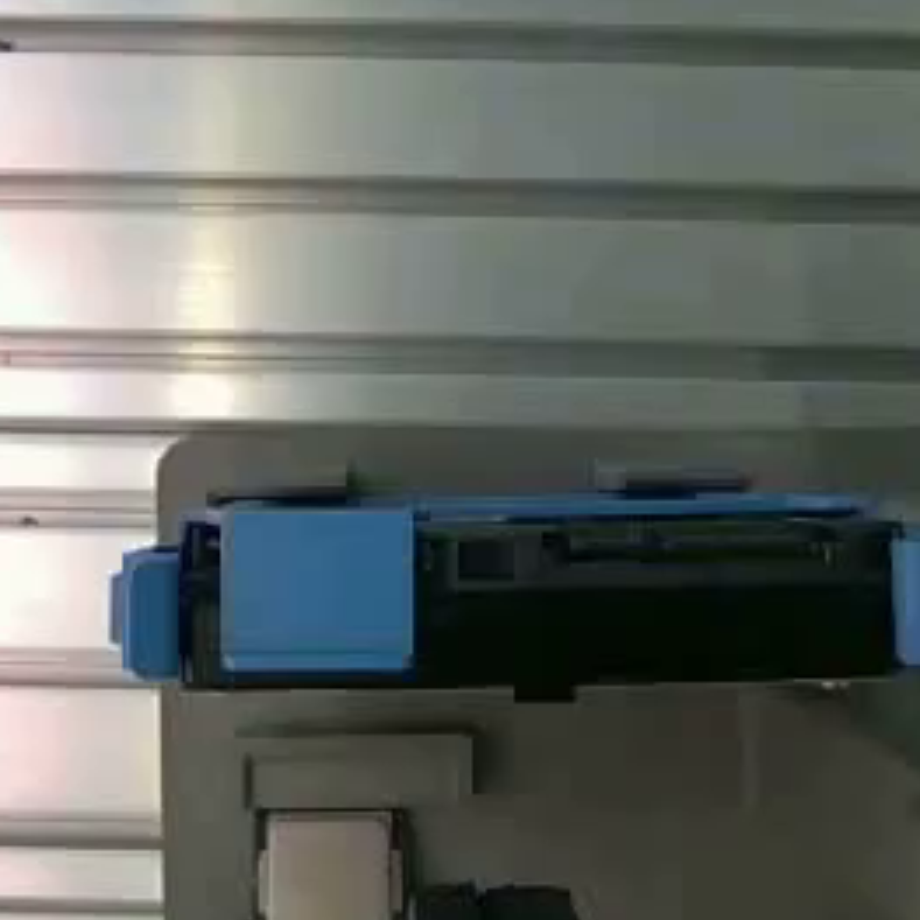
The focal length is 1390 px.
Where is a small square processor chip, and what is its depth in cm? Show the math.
Location: (327, 883)
Edge pixels: (257, 885), (407, 885)
Size in pixels = 407 − 257 = 150 px
Physical size ≈ 3.6 cm
Depth = focal length × physical size / size in pixels = 1390 × 3.6 / 150 = 33.4 cm
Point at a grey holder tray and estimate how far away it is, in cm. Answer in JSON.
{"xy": [750, 820], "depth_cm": 33.7}
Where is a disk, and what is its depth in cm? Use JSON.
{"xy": [526, 603], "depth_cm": 19.2}
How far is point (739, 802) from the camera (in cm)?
33.7
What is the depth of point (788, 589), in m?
0.192
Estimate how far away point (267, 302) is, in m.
0.350
